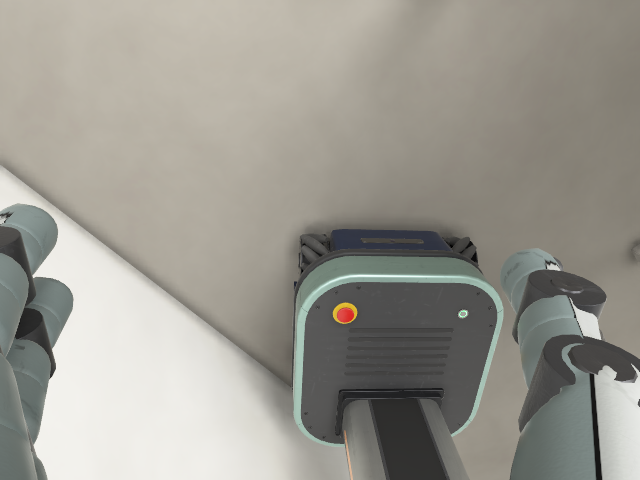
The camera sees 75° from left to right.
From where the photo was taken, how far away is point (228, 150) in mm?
905

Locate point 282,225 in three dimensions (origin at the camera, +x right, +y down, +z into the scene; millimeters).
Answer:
(-89, -35, 988)

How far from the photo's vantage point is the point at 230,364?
3.444ft

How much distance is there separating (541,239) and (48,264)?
1121mm

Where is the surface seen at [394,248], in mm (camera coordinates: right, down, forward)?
(158, 18, 881)

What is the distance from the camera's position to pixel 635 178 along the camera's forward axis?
1.003m

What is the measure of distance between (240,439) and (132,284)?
42.5cm

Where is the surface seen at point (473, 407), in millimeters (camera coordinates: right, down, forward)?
(347, 379, 938)

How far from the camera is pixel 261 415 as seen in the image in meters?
1.012

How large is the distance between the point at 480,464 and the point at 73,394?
1299 millimetres

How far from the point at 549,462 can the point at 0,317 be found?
3.70 inches

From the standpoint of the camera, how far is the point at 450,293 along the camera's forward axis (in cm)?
80.3

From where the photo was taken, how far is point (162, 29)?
800 mm

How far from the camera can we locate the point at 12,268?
88 mm

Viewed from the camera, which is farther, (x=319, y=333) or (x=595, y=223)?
(x=595, y=223)

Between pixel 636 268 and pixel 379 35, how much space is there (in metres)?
0.922

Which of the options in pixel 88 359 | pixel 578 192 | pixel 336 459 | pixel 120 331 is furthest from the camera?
pixel 336 459

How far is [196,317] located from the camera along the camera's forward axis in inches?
42.08

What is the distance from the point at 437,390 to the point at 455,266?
284mm

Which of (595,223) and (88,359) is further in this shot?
(595,223)

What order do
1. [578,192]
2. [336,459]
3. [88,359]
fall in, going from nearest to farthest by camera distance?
[88,359], [578,192], [336,459]

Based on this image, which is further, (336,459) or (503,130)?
(336,459)

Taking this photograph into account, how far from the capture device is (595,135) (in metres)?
0.950
